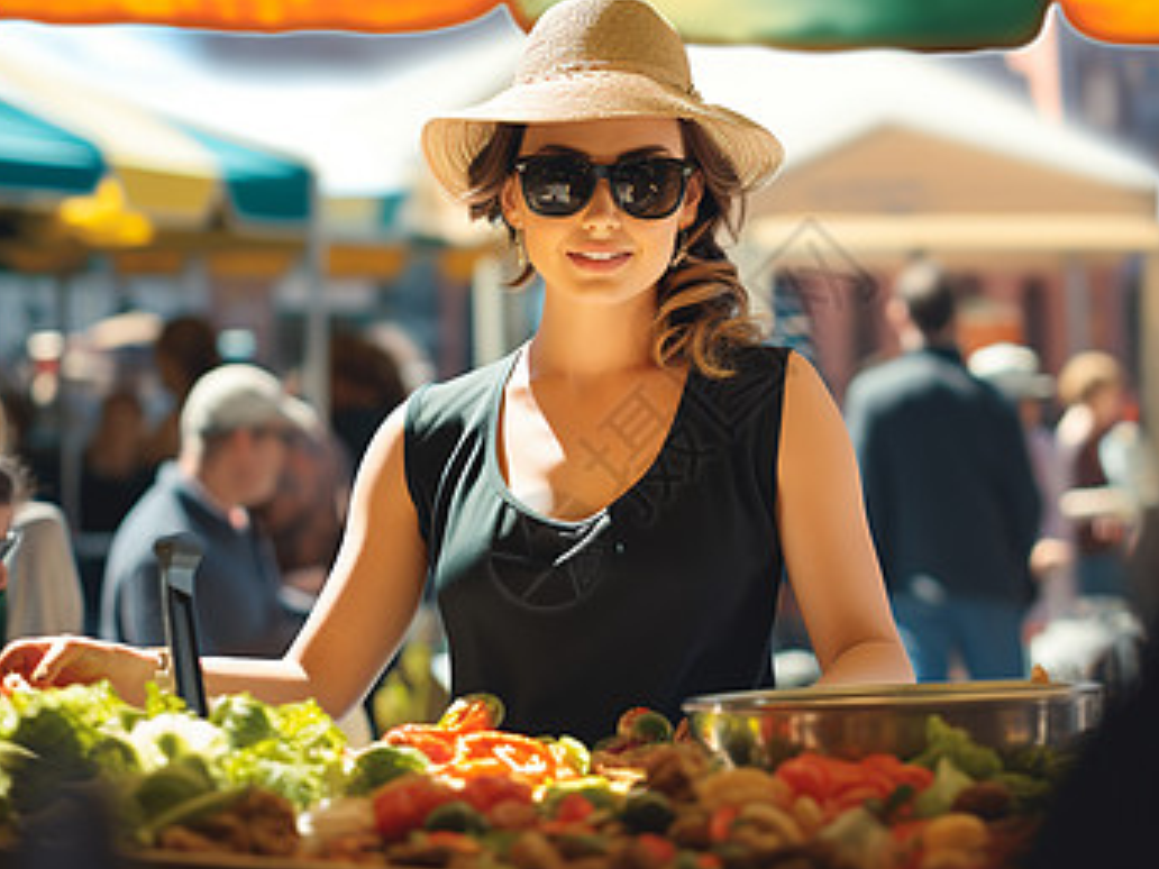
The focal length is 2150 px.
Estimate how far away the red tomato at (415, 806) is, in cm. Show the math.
Opposite edges: (374, 831), (449, 785)
True size ≈ 7.6 cm
Apparent size = √((449 − 374)² + (831 − 785)²) = 88 px
Distance = focal length × true size ÷ apparent size = 2150 × 7.6 ÷ 88 = 185.7 cm
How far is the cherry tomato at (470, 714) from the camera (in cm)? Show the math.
Opposite edges: (437, 723), (504, 715)
True size ≈ 7.8 cm
Apparent size = √((504 − 437)² + (723 − 715)²) = 67 px
Distance = focal length × true size ÷ apparent size = 2150 × 7.8 ÷ 67 = 250.3 cm
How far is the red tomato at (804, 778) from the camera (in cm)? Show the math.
Opposite edges: (775, 775), (828, 775)
True size ≈ 4.7 cm
Apparent size = 828 − 775 = 53 px
Distance = focal length × true size ÷ apparent size = 2150 × 4.7 ÷ 53 = 190.7 cm
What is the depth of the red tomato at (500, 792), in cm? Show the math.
Opposite edges: (460, 794), (531, 794)
True size ≈ 6.4 cm
Apparent size = 531 − 460 = 71 px
Distance = focal length × true size ÷ apparent size = 2150 × 6.4 ÷ 71 = 193.8 cm
